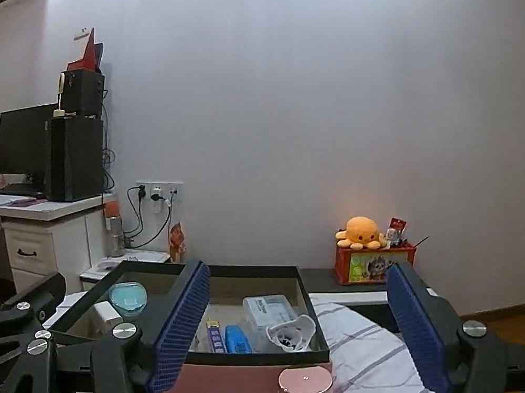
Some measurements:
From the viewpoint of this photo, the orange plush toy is 1309 millimeters away.
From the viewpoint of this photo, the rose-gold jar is 219 millimeters away.
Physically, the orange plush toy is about 192 millimeters in length.
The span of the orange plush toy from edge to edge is 136 millimeters.
